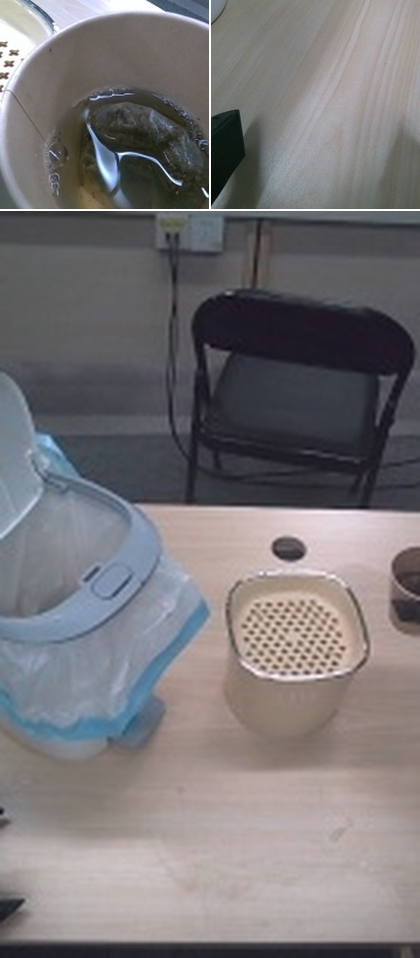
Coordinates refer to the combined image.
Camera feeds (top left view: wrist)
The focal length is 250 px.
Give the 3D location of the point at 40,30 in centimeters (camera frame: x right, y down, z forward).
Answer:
(-4.4, -5.0, 17.7)

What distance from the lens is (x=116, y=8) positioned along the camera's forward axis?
15.74 inches

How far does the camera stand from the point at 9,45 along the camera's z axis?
186 mm

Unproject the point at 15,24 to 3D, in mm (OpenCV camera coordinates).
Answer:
(-66, -60, 192)

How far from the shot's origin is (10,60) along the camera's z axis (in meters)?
0.18

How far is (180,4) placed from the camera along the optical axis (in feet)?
5.20

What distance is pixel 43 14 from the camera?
0.583 ft

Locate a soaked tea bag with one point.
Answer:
(144, 141)

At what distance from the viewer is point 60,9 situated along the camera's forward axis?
1.278 feet

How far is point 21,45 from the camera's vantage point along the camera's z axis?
186 millimetres

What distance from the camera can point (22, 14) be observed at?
18.3 centimetres
